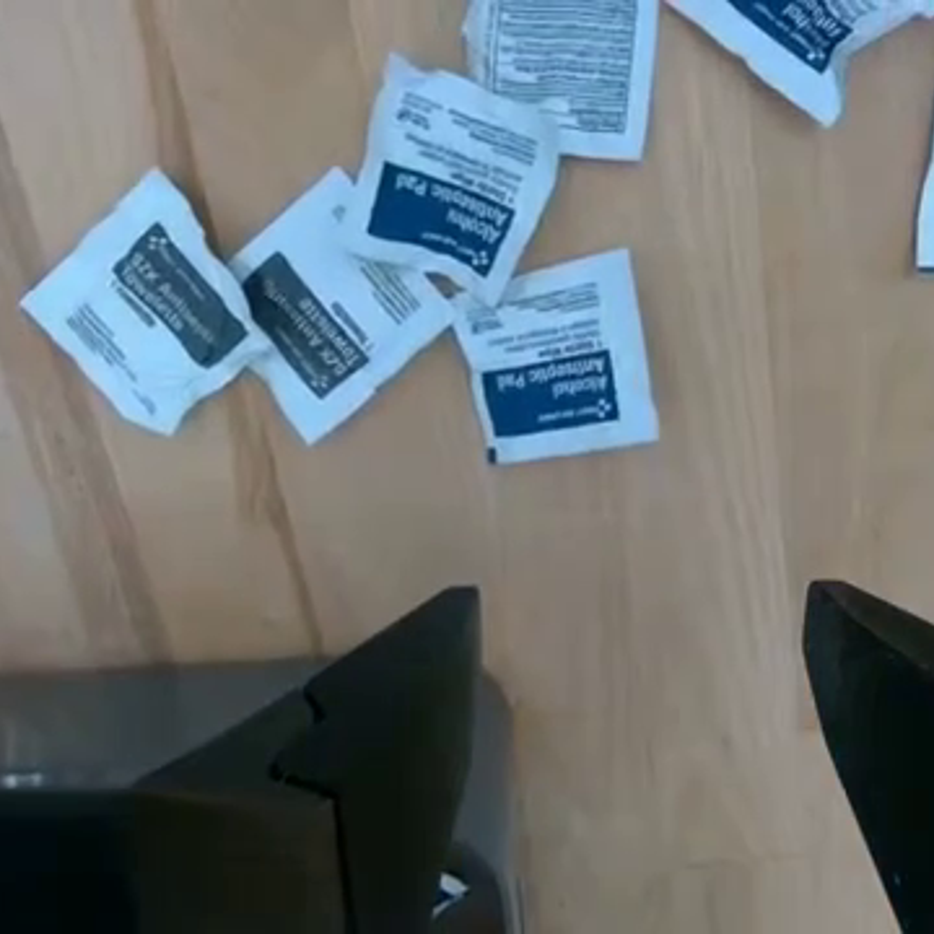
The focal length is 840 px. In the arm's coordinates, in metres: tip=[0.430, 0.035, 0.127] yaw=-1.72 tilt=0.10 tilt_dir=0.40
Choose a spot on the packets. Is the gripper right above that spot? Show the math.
Packets: at (561, 361)
Going straight down, the gripper lands at: (620, 424)
Offset right in the picture ≈ -0.016 m
Offset up in the picture ≈ 0.017 m
Picture right, in the arm's axes = (cos(yaw), sin(yaw)) = (cos(-1.72), sin(-1.72)) = (-0.149, -0.989)
Picture up, in the arm's axes = (-sin(yaw), cos(yaw)) = (0.989, -0.149)
Move = offset right × picture right + offset up × picture up = -0.016 × (-0.149, -0.989) + 0.017 × (0.989, -0.149) = (0.019, 0.013) m
New position = tip + move = (0.430, 0.035) + (0.019, 0.013) = (0.449, 0.048) m
Distance to move = √(0.019² + 0.013²) = 0.023 m
Lined up (within 0.02 m)? 0.023 ≥ 0.02, so no
